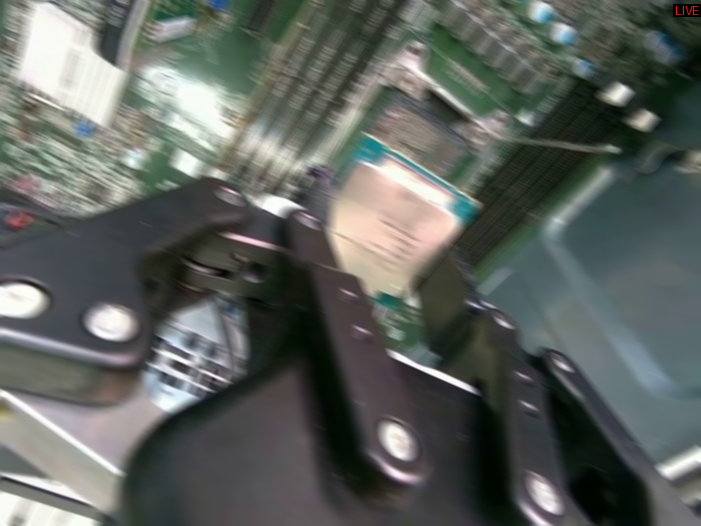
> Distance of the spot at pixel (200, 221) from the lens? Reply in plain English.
In this image, the depth of the spot at pixel (200, 221) is roughly 93 millimeters.
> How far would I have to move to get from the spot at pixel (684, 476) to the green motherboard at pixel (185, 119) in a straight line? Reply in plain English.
The 3D distance between the spot at pixel (684, 476) and the green motherboard at pixel (185, 119) comes to 253 millimeters.
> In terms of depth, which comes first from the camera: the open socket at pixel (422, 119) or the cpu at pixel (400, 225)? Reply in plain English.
From the camera's viewpoint, the closer of the open socket at pixel (422, 119) and the cpu at pixel (400, 225) is the cpu.
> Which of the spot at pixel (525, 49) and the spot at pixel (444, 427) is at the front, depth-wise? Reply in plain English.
Of the spot at pixel (525, 49) and the spot at pixel (444, 427), nearest the camera position is the spot at pixel (444, 427).
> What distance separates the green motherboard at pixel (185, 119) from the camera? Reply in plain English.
From the viewpoint of this photo, the green motherboard at pixel (185, 119) is 226 millimeters away.
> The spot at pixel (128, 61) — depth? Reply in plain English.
The spot at pixel (128, 61) is at a depth of 151 millimeters.
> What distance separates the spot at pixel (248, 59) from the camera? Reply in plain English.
From the lens, the spot at pixel (248, 59) is about 209 millimeters away.
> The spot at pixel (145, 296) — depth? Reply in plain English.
From the lens, the spot at pixel (145, 296) is about 69 millimeters away.
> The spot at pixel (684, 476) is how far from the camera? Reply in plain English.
As far as I can tell, the spot at pixel (684, 476) is 133 millimeters from the camera.
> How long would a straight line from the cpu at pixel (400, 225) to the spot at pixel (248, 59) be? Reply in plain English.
Between the cpu at pixel (400, 225) and the spot at pixel (248, 59), the distance is 124 millimeters.
